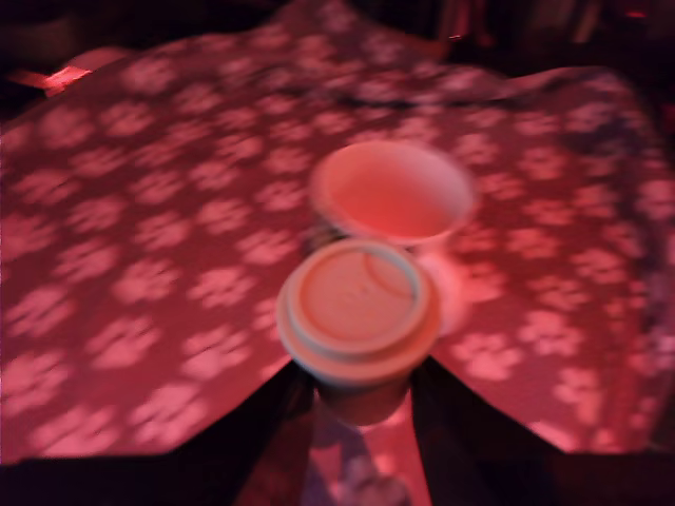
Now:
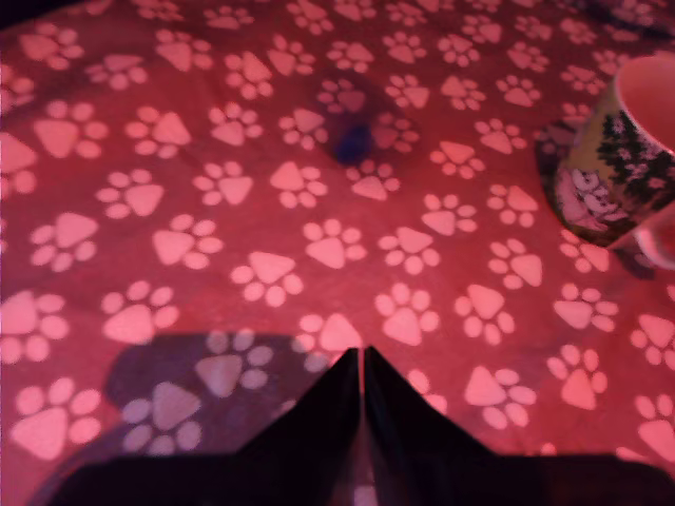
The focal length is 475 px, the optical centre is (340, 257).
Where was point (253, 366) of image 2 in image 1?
out of view
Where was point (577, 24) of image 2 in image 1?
[329, 116]
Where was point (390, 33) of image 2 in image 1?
[138, 177]
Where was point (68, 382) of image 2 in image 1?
out of view
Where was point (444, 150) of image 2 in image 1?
[206, 281]
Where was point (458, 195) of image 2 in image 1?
[224, 326]
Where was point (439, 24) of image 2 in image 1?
[190, 155]
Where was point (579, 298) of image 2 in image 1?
hidden
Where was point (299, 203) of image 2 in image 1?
[32, 403]
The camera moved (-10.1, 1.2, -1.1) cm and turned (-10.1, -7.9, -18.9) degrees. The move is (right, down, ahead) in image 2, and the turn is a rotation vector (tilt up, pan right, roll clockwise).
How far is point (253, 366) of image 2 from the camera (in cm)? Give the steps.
Match in image 1: out of view, so can't triangulate
Depth ≈ 21.7 cm
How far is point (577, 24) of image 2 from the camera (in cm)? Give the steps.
Match in image 1: (329, 116)
Lens distortion: small
Without the rotation = (329, 116) rotated by (10.1, 7.9, 18.9) degrees = (460, 33)
Disparity in x = 460 - 577 = -117 px
Pixels from centre = 460 - 340 = 120 px
Depth = (focal length * move right - pixels from centre * move ahead) / disparity = (475 * (-10.1) - 120 * (-1.1)) / (-117) = (-4797.5 - (-132)) / (-117) = -4665.5 / (-117) = 39.9 cm
